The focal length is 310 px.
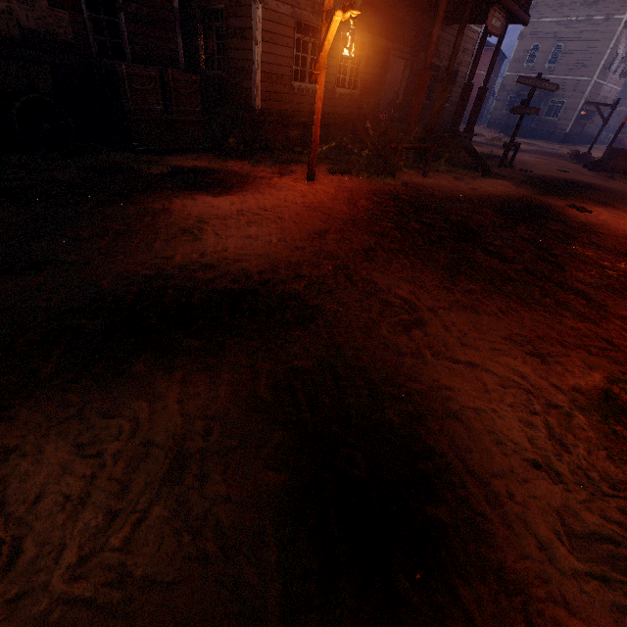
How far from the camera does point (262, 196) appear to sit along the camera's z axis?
20.9ft

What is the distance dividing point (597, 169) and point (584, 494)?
2087 centimetres

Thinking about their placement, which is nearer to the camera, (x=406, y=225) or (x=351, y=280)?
(x=351, y=280)

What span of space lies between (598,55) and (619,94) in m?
27.0

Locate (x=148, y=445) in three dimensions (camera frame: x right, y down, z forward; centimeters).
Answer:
(-104, 83, 198)

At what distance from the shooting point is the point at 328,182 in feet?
25.8

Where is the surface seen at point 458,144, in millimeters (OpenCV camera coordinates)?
(5300, -6157, 11422)

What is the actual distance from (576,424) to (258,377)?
8.38 feet

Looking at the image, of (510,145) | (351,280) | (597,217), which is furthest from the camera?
(510,145)

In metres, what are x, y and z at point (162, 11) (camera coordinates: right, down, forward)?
(-4.21, -8.40, 8.71)

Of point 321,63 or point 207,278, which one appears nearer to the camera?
point 207,278

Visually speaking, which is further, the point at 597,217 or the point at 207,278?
the point at 597,217

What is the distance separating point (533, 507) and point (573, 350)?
84.9 inches

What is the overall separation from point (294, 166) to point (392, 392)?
8.18 m

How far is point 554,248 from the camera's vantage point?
5879mm

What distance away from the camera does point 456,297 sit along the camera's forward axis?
3916 mm

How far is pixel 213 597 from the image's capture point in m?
1.43

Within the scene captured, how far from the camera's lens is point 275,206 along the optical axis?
6000 millimetres

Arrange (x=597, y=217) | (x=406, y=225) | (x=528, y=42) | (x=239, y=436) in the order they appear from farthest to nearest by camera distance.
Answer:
(x=528, y=42)
(x=597, y=217)
(x=406, y=225)
(x=239, y=436)

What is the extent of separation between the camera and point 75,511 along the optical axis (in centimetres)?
164

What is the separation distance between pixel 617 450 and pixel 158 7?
13.1 m

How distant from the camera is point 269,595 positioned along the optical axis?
1453mm

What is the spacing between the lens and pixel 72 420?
2045mm
